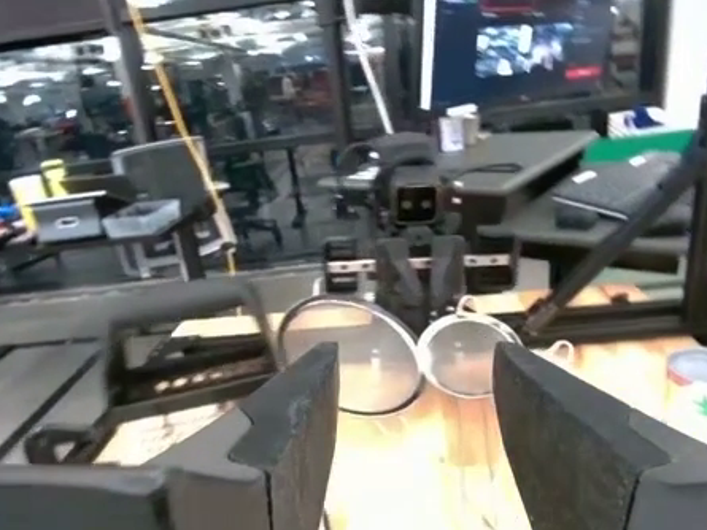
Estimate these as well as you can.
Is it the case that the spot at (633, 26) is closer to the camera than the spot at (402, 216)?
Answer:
no
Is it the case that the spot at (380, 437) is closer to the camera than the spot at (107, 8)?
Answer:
yes
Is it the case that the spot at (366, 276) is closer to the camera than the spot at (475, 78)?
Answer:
yes
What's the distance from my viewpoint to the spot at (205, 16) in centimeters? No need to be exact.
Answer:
It's about 341cm away.
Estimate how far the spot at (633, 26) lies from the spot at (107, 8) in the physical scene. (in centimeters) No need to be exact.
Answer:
Best guess: 321cm.
